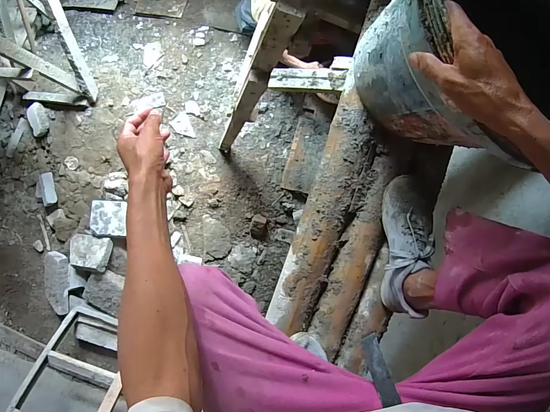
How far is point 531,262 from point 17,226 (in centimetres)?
275.4

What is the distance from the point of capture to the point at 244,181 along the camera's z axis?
2.128 m

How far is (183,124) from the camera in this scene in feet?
6.804

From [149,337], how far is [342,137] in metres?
0.491

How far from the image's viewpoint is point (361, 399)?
36.3 cm

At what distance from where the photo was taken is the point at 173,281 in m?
0.348

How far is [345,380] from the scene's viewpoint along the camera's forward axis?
388 mm

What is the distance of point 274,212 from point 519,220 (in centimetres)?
147.1

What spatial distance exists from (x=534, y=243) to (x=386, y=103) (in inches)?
12.49

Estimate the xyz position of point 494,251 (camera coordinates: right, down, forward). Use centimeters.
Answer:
(25.9, 4.6, 37.0)

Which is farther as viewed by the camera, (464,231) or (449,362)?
(464,231)

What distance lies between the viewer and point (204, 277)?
402 millimetres

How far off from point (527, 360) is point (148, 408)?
34.7cm

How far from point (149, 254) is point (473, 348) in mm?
370

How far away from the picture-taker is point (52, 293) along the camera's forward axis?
1991 millimetres

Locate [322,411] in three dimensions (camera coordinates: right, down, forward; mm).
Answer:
(56, 232, 363)

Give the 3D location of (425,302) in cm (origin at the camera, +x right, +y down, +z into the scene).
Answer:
(25.4, 15.5, 55.5)

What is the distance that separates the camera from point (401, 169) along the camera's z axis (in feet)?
2.202

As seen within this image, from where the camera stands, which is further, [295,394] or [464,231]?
[464,231]

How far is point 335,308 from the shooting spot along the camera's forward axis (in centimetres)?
69.4
